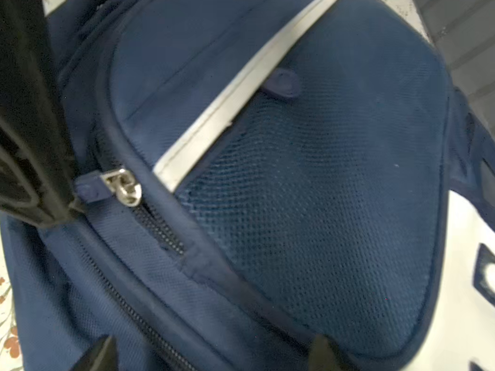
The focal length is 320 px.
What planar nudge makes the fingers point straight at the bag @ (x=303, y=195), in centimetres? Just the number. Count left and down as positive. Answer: (-3.4, -2.5)
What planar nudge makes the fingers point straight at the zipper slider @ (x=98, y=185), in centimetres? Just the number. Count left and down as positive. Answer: (+3.8, -3.6)
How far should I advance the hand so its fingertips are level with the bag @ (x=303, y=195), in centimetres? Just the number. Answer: 4.3
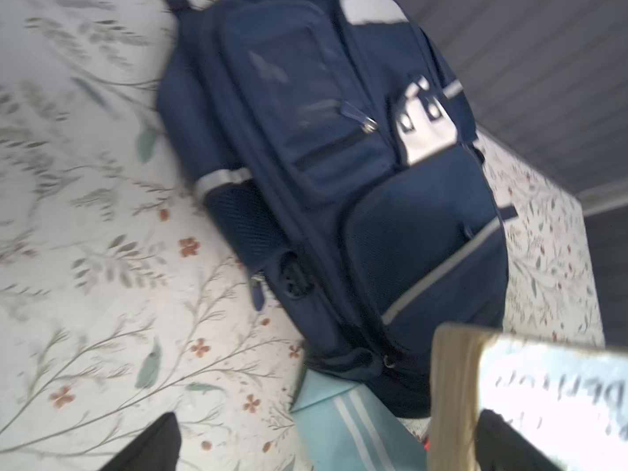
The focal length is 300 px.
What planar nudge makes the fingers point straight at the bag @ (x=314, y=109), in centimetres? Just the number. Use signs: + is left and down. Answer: (+0.6, -7.9)
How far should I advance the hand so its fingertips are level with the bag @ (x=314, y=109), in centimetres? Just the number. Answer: 25.1
